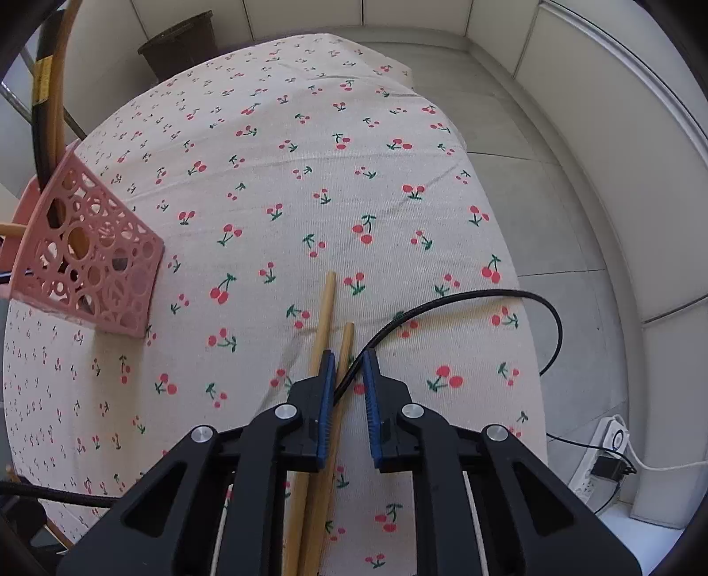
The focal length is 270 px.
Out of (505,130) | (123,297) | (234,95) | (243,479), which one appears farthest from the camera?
(505,130)

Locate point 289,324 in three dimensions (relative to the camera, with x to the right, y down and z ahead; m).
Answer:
(-0.030, 0.016, 0.136)

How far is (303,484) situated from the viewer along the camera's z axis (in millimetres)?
109

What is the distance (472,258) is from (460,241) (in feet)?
0.040

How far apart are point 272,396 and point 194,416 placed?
50mm

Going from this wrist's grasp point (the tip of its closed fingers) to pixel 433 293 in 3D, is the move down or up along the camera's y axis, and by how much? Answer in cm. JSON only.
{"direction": "up", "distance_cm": 3.6}

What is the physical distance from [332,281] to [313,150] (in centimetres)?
10.1

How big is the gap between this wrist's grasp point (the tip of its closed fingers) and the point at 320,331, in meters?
0.024

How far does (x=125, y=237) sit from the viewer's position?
11.8cm

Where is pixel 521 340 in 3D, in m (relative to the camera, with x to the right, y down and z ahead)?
(0.095, 0.026, 0.128)

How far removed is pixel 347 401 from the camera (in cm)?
12.3

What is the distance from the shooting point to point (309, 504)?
0.105m

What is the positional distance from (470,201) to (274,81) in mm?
216

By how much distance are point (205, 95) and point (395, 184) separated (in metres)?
0.242

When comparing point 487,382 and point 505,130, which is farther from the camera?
point 505,130

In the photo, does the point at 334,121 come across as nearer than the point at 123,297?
No

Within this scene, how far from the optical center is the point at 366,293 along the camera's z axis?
0.139 m

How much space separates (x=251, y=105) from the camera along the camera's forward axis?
186mm

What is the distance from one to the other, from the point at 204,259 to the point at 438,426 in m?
0.152

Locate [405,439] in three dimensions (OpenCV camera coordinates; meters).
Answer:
(0.016, 0.041, 0.068)

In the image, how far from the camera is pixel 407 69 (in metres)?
0.274

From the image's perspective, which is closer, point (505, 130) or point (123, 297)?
point (123, 297)

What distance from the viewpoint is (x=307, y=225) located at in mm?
153

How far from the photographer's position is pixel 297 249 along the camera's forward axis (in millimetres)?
148

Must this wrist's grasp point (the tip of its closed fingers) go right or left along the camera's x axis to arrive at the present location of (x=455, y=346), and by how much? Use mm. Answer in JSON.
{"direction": "right", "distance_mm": 53}

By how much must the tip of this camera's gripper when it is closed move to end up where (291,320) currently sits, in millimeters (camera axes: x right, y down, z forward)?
(-31, -23, 7)

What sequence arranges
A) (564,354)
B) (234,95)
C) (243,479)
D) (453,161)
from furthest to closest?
(564,354), (234,95), (453,161), (243,479)
